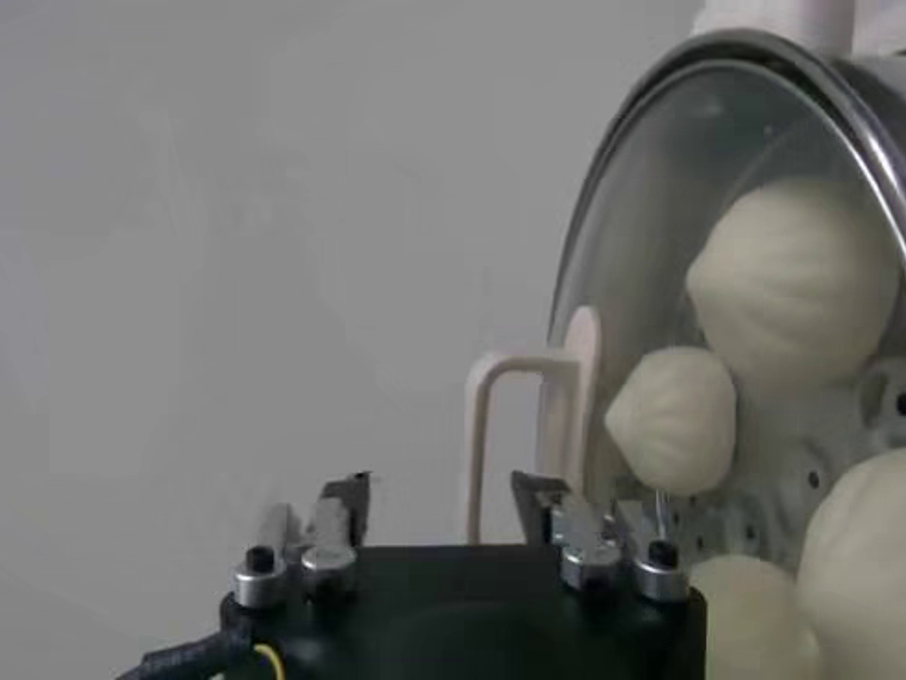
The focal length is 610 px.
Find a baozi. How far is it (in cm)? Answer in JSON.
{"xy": [670, 414], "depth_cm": 28.8}
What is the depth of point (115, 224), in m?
0.52
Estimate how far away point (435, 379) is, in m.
0.54
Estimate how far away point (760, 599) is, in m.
0.22
